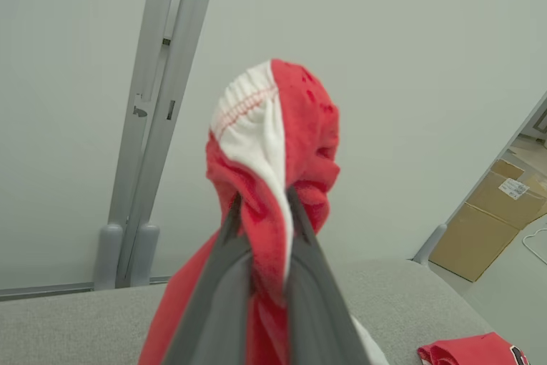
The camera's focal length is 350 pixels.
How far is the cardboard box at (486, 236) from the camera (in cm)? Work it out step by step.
Physical span ~ 44.8 cm
Edge pixels: (458, 274), (531, 177)
Span in pixels = sqrt((531 - 458)**2 + (274 - 177)**2) = 121 px
Distance from the camera = focal length * physical span / span in pixels = 350 * 44.8 / 121 = 129.6 cm
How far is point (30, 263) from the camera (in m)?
0.62
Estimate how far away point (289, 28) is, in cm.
55.2
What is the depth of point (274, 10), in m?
0.53
